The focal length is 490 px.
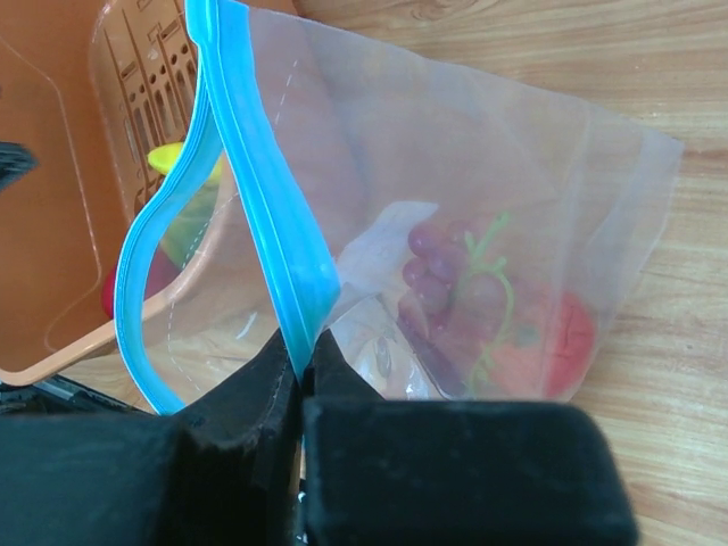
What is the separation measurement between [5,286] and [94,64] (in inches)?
10.18

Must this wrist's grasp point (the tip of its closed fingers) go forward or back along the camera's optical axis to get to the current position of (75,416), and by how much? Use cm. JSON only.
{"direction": "back", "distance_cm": 11.6}

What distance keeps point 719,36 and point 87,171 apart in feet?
1.600

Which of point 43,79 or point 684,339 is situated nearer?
point 684,339

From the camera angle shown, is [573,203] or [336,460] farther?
[573,203]

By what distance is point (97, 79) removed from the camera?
0.479 metres

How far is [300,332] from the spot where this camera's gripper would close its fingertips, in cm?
3.8

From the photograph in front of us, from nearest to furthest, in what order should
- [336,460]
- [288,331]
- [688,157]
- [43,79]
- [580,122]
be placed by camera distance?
[336,460]
[288,331]
[688,157]
[580,122]
[43,79]

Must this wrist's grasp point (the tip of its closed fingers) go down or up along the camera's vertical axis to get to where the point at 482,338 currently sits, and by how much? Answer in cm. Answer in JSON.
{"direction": "down", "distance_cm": 2.3}

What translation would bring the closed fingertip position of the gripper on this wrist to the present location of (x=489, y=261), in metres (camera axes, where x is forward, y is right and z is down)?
(0.170, 0.097, -0.025)

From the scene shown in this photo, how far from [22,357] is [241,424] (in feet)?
1.141

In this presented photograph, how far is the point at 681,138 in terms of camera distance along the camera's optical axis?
27.5cm

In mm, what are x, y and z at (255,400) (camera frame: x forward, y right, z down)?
(86, -19, 23)

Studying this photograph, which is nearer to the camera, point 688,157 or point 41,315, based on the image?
point 688,157

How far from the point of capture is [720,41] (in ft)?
0.880

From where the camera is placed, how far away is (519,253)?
1.024ft

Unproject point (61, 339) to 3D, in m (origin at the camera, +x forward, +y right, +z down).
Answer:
(0.366, -0.238, 0.053)

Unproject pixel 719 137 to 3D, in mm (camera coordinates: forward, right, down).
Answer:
(268, 186, -71)

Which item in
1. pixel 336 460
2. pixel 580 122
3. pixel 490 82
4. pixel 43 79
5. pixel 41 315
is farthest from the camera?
pixel 43 79

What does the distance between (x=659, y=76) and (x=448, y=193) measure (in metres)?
0.130

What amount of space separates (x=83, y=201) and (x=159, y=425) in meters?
0.476

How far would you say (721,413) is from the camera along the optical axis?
26.7 cm

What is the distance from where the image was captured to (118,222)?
0.454 m

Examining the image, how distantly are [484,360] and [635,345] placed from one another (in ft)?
0.271

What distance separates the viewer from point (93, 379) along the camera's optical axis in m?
0.520

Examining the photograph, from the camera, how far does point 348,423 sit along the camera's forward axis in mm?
34

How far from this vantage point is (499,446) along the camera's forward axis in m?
0.033
